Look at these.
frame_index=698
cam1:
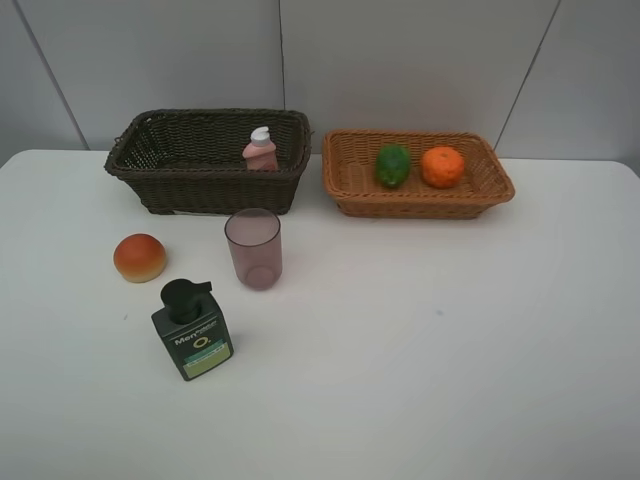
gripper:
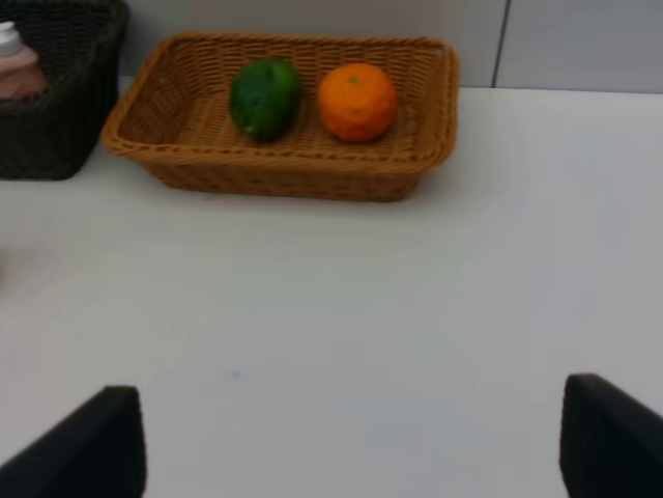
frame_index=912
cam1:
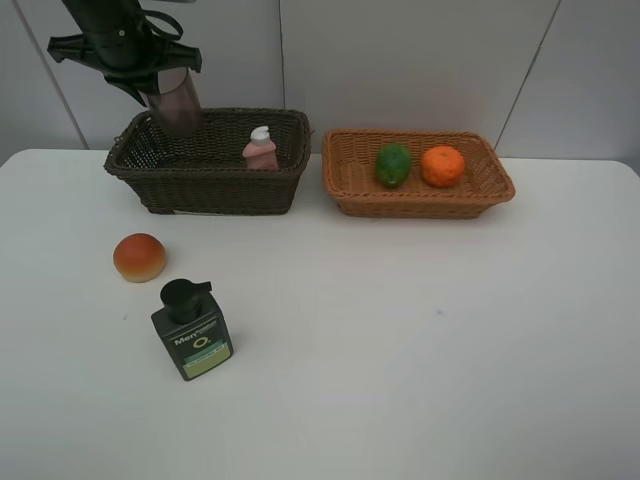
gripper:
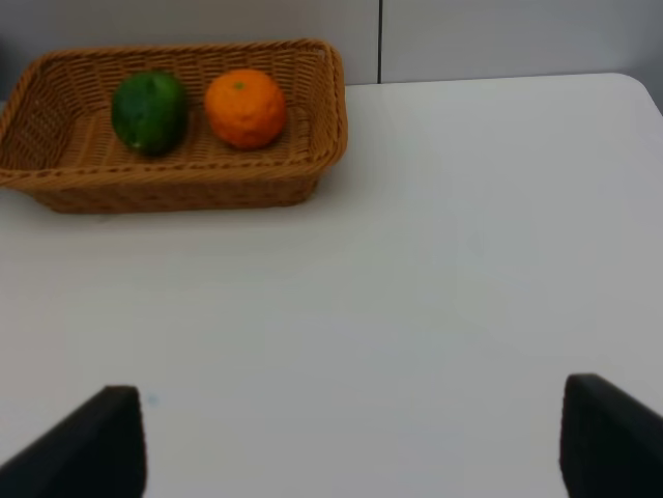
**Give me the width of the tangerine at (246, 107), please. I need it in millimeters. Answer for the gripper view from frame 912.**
73

